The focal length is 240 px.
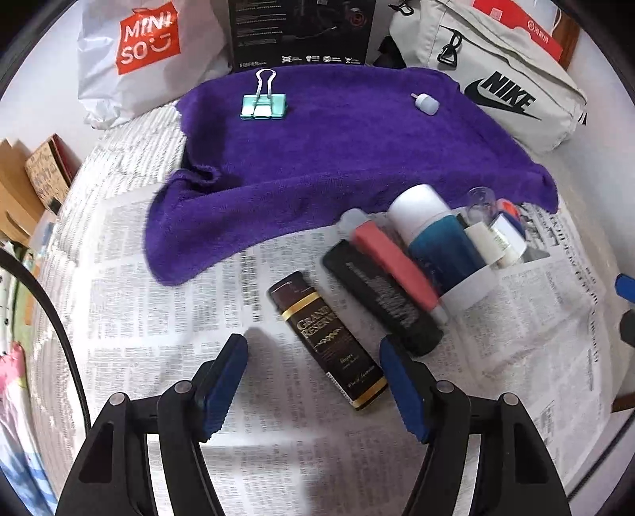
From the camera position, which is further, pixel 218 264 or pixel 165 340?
pixel 218 264

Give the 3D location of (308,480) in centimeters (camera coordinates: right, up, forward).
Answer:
(-0.2, -9.8, 8.7)

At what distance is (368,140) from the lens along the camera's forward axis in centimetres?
18.7

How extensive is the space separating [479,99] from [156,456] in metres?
0.52

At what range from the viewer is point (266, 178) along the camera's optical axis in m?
0.16

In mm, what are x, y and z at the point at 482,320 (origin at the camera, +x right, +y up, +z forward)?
(110, -29, 129)

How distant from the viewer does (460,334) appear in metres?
0.12

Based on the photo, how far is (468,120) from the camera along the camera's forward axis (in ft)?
0.72

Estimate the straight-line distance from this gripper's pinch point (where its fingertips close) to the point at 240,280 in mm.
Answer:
53

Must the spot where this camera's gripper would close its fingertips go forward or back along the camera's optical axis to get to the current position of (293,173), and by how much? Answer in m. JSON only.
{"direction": "forward", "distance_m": 0.035}

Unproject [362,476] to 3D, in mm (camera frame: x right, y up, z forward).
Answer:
(24, -99, 88)

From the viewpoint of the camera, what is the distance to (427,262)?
0.12 m

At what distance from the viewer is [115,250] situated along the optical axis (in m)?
0.14

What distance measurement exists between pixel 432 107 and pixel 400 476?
0.34 m

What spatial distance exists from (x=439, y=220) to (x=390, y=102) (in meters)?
0.21

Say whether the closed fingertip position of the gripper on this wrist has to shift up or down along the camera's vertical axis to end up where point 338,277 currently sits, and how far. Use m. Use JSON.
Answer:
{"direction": "up", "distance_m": 0.034}

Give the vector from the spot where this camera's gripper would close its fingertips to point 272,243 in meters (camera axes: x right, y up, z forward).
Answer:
(-0.025, 0.054, 0.016)

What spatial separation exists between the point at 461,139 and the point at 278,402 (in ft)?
0.99

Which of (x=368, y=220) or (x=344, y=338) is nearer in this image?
(x=344, y=338)

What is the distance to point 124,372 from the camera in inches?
4.20

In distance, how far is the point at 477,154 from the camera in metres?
0.20

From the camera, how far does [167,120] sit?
0.710 feet

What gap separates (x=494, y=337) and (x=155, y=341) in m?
0.21

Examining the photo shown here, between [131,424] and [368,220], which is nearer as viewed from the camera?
[131,424]

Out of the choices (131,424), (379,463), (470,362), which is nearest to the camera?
(131,424)

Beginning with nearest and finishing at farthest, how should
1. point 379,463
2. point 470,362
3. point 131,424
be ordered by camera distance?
point 131,424 < point 379,463 < point 470,362

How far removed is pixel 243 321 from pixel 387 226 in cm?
10.7
